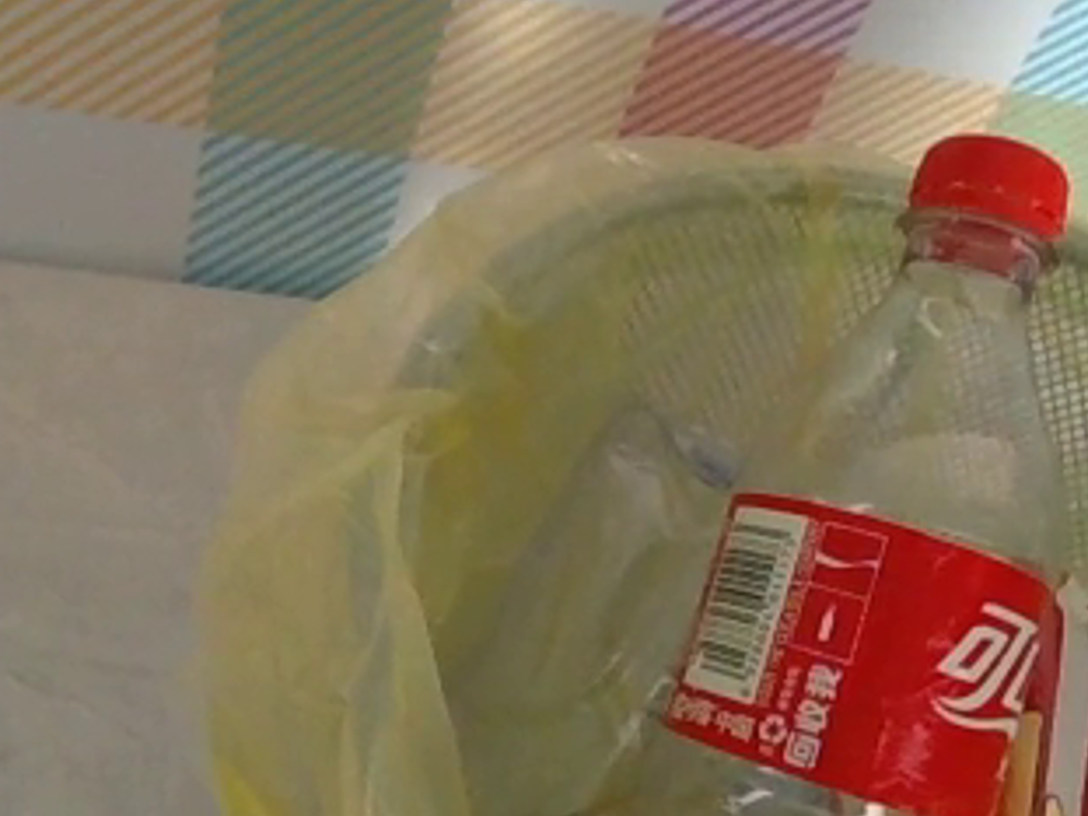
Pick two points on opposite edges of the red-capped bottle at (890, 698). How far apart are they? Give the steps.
Physical size ≈ 5.8 cm
Edge pixels: (699, 633), (1013, 741)
Size in the image = √((1013 - 699)² + (741 - 633)²) = 332 px
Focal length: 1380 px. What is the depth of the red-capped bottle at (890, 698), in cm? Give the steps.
Distance = focal length · physical size / size in the image = 1380 · 5.8 / 332 = 24.1 cm
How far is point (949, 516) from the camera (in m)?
0.24
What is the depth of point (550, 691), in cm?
32.0
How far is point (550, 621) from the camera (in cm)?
31.8
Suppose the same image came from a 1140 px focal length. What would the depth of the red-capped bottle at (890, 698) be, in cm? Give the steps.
Distance = focal length · physical size / size in the image = 1140 · 5.8 / 332 = 19.9 cm
